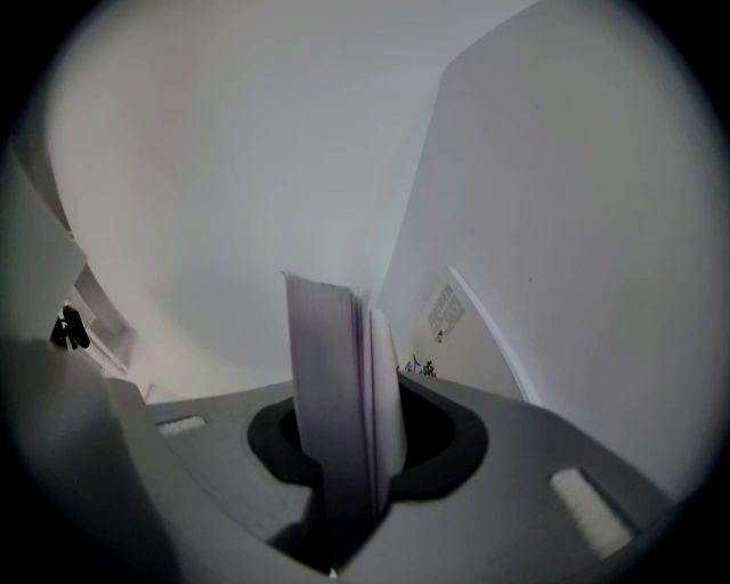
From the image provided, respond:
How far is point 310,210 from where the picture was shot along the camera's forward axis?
1.041 feet

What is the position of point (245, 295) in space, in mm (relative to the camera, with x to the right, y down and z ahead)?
(-350, 23, 442)

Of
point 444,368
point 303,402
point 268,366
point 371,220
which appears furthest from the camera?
point 268,366

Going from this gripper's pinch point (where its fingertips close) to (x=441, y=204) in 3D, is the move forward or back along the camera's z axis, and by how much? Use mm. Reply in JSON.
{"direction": "forward", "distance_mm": 77}

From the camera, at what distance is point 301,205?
1.014ft

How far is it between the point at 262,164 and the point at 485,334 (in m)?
0.398

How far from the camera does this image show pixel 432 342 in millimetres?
149

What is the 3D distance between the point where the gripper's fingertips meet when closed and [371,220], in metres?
0.301

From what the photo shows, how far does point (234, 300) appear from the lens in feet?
1.476

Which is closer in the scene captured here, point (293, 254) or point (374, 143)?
point (374, 143)

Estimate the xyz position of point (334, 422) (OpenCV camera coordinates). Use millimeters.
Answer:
(-14, 58, 63)

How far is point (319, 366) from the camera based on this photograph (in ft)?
0.222

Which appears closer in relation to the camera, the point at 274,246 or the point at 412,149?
the point at 412,149

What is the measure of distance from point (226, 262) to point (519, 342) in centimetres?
54.3

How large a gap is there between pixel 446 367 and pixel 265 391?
0.422 ft

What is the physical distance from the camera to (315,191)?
0.292 m

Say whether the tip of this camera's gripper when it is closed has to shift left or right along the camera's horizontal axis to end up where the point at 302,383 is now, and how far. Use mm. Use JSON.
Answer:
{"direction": "left", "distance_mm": 19}

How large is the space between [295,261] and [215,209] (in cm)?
22.4

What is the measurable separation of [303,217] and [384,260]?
0.204 meters

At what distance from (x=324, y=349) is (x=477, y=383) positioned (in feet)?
0.339

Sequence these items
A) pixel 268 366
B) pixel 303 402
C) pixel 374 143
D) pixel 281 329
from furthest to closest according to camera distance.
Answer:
pixel 268 366, pixel 281 329, pixel 374 143, pixel 303 402

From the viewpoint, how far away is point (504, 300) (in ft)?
0.311

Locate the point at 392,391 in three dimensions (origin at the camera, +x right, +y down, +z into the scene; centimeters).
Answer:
(1.3, 5.2, 7.8)

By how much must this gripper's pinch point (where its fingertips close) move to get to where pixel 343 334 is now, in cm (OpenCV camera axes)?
(-0.3, -3.2, -3.2)

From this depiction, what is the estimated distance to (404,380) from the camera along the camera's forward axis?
83 mm

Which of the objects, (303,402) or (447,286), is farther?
(447,286)

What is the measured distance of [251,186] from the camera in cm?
27.1
